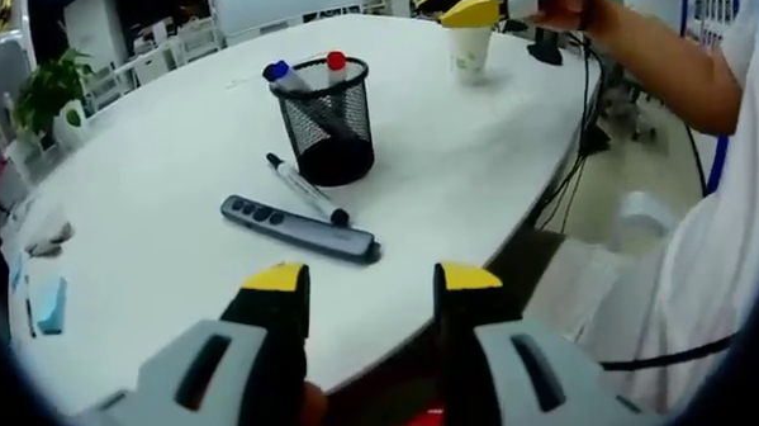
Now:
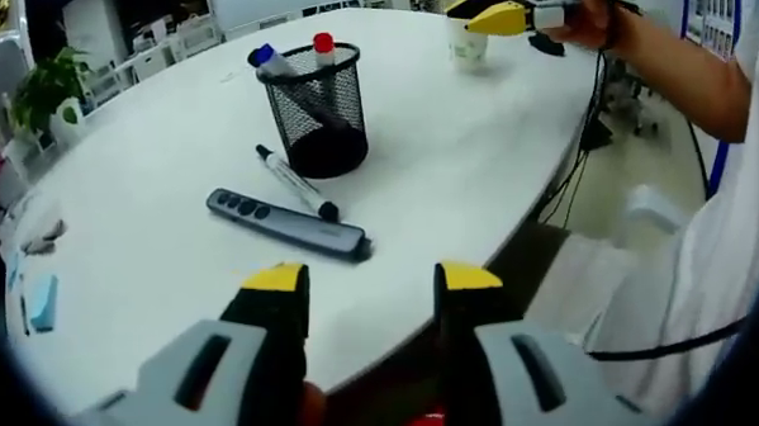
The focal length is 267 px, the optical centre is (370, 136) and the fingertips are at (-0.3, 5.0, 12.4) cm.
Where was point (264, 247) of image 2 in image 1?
[280, 253]
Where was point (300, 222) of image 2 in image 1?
[314, 228]
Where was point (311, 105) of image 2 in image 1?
[323, 119]
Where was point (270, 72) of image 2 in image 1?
[284, 87]
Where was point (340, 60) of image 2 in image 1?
[350, 76]
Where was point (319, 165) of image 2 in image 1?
[328, 173]
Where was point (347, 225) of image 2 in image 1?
[358, 230]
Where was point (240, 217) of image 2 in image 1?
[255, 223]
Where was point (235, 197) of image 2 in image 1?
[249, 204]
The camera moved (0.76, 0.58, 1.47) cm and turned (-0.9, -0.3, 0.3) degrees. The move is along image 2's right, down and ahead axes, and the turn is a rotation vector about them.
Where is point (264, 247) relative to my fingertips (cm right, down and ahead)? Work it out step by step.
Match in image 1: (280, 253)
Lens distortion: too large to triangulate
Depth by eye ≈ 17.5 cm
Right of the camera ≈ -7.9 cm
Down from the camera ≈ 8.3 cm
Offset = (right, down, depth) - fingertips = (-7.9, 8.3, 17.5) - (-0.3, 5.0, 12.4) = (-7.6, 3.3, 5.1) cm
If I closed now, would that point be between the fingertips? no
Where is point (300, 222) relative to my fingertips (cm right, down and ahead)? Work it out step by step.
Match in image 1: (314, 228)
Lens distortion: small
Without the rotation = (314, 228) rotated by (0.9, 0.3, -0.3) degrees = (316, 224)
Disparity in x = 316 - 300 = 16 px
Pixels from centre = 316 - 370 = -54 px
Depth = (focal length · move right - pixels from centre · move ahead) / disparity = (267 · 0.76 - (-54) · 1.47) / 16 = (202.92 - (-79.38)) / 16 = 282.3 / 16 = 17.6 cm
Right of the camera ≈ -4.9 cm
Down from the camera ≈ 6.1 cm
Offset = (right, down, depth) - fingertips = (-4.9, 6.1, 17.6) - (-0.3, 5.0, 12.4) = (-4.6, 1.1, 5.2) cm
If I closed now, would that point be between the fingertips? no
